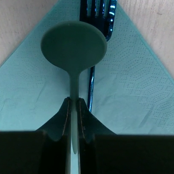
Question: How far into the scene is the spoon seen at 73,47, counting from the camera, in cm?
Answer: 10.8 centimeters

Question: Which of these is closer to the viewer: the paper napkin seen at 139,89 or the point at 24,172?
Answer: The point at 24,172

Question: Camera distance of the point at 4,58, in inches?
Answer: 5.4 inches

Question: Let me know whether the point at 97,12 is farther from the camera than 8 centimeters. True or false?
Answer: True

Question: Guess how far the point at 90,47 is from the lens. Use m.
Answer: 0.108 meters

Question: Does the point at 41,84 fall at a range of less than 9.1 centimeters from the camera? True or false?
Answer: False

